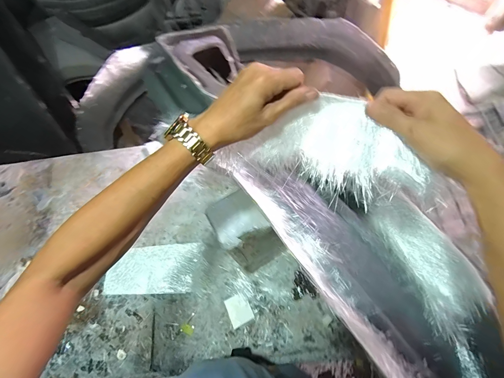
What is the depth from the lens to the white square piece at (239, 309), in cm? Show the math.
Edges: (232, 296), (244, 324)
True span across the view: about 7.7 cm
Apparent span = sqrt((244 - 232)^2 + (324 - 296)^2) = 30 px
Focal length: about 270 px
Distance from the camera = focal length * true span / apparent span = 270 * 7.7 / 30 = 69.3 cm
